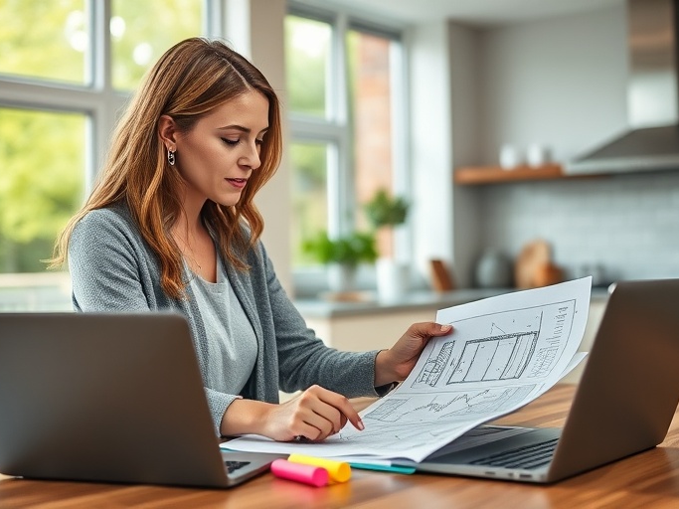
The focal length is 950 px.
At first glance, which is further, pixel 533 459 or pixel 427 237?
pixel 427 237

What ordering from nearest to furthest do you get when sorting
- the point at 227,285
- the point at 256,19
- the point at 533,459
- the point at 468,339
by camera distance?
the point at 533,459 → the point at 468,339 → the point at 227,285 → the point at 256,19

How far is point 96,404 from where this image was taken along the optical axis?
107cm

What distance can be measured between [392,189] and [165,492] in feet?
16.5

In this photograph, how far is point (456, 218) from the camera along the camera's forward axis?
587 centimetres

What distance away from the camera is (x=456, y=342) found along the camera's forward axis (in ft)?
4.73

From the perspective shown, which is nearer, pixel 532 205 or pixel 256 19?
pixel 256 19

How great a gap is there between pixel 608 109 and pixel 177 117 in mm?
4312

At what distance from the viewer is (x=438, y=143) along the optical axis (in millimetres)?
5866

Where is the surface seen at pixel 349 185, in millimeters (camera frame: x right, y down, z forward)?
(59, -408, 5633)

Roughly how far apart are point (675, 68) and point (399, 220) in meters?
1.67

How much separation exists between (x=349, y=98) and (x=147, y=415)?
4.72 m

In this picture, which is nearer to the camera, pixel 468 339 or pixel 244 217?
pixel 468 339

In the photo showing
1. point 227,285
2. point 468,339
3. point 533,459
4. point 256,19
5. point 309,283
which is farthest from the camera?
point 309,283

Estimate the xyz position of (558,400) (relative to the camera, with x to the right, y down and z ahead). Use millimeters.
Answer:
(400, 266, 1747)

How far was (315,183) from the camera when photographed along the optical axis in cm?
548

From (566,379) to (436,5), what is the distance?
2230 mm

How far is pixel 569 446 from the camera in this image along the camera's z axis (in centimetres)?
107

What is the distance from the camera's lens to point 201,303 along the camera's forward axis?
5.67 feet

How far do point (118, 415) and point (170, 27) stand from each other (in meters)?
3.74

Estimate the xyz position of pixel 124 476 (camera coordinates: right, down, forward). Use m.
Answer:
(-0.25, 0.26, 1.10)

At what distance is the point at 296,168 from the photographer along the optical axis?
17.6 ft

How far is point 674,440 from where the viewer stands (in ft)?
4.42
